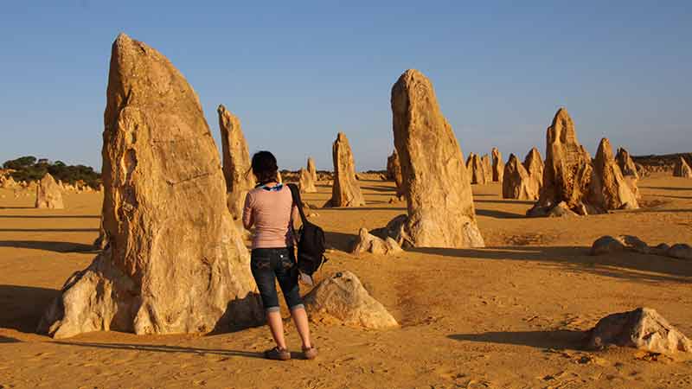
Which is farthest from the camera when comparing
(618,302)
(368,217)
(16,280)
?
(368,217)

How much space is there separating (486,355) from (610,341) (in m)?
1.04

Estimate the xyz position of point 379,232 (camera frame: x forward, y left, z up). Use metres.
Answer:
(13.82, -0.76, -0.86)

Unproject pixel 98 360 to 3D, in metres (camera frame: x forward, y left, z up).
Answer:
(5.25, 2.15, -1.44)

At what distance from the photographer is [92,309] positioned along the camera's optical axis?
707 cm

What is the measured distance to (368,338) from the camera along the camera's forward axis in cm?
582

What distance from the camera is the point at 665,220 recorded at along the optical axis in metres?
15.4

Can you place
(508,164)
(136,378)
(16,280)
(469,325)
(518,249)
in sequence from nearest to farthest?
(136,378) < (469,325) < (16,280) < (518,249) < (508,164)

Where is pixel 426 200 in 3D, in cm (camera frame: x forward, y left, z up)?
(1280, -169, -14)

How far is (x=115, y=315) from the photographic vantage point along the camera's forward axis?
23.2ft

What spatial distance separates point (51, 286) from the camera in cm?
941

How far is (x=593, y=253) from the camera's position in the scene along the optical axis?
11.1m

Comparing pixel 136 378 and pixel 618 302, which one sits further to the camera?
pixel 618 302

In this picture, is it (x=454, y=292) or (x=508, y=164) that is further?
(x=508, y=164)

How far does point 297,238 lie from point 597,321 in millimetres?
3505

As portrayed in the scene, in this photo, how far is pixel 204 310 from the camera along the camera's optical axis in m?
7.04

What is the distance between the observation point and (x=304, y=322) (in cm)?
505

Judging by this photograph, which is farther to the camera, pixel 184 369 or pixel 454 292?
pixel 454 292

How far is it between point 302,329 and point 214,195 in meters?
2.92

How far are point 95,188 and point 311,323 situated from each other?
51.4 m

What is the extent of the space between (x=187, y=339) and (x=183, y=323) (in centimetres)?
67

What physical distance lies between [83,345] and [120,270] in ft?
4.16

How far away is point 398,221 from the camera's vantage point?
43.3 ft
